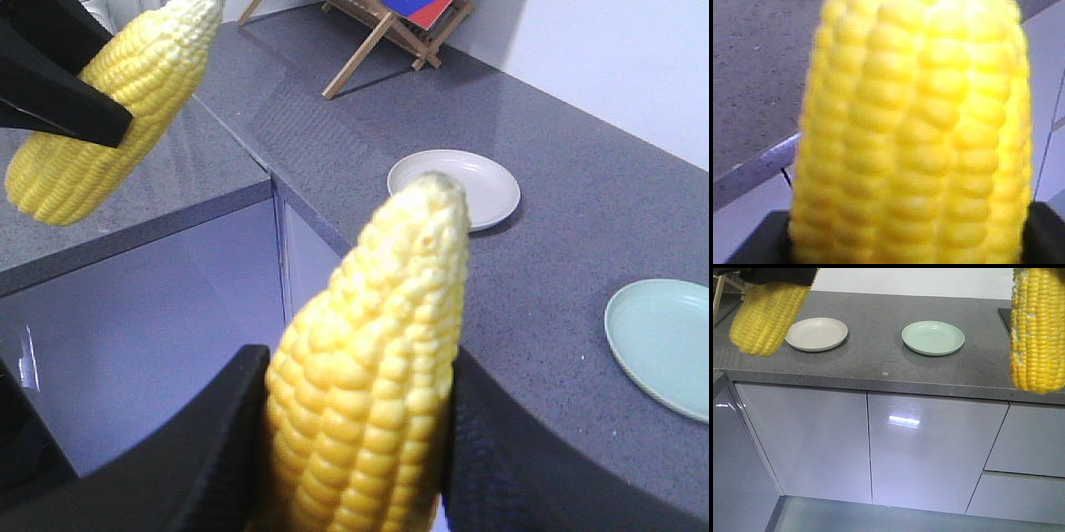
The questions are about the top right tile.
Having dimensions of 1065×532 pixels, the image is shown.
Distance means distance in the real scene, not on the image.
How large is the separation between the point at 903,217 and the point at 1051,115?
885 mm

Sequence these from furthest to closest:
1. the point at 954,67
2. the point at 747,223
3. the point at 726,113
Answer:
the point at 747,223 → the point at 726,113 → the point at 954,67

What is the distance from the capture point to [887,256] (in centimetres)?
9.9

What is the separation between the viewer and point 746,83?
608mm

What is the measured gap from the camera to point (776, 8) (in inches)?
25.76

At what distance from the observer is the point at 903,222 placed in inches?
3.98

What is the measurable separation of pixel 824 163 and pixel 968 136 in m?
0.024

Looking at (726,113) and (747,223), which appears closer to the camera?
(726,113)

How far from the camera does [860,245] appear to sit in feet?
0.335

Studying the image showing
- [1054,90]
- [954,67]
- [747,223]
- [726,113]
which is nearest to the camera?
[954,67]

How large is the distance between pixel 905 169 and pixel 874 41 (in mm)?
21

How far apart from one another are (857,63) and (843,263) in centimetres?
3.2

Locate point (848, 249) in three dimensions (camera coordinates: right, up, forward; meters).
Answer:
(-0.006, -0.019, 0.103)

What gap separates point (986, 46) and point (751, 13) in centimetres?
58.6

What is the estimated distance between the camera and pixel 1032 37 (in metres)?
0.722

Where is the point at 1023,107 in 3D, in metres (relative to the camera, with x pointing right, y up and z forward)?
(0.023, 0.004, 0.108)

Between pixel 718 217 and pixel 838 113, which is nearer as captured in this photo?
pixel 838 113

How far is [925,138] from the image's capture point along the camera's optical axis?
3.90 inches

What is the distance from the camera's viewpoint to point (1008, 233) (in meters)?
0.106

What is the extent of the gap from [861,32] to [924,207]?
0.096 ft

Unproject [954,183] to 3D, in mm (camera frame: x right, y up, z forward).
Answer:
(10, -8, 101)

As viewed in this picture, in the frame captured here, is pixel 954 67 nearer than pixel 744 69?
Yes

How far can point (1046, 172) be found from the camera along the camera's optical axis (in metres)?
1.147
